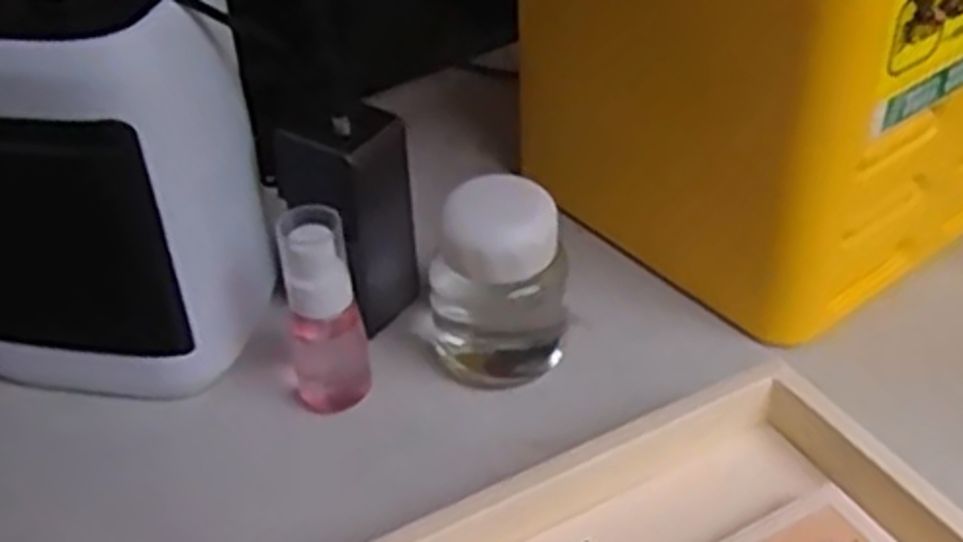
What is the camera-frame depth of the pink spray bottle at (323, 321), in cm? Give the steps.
Edges: (311, 204), (337, 413)
True size across the line of sight ≈ 11.1 cm
Size in the image = sqrt((337 - 311)^2 + (413 - 204)^2) = 211 px
Focal length ≈ 1130 px
Distance = focal length * true size / size in the image = 1130 * 11.1 / 211 = 59.4 cm
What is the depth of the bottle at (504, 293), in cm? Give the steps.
Edges: (495, 172), (494, 388)
True size across the line of sight ≈ 11.8 cm
Size in the image = sqrt((495 - 494)^2 + (388 - 172)^2) = 216 px
Distance = focal length * true size / size in the image = 1130 * 11.8 / 216 = 61.7 cm
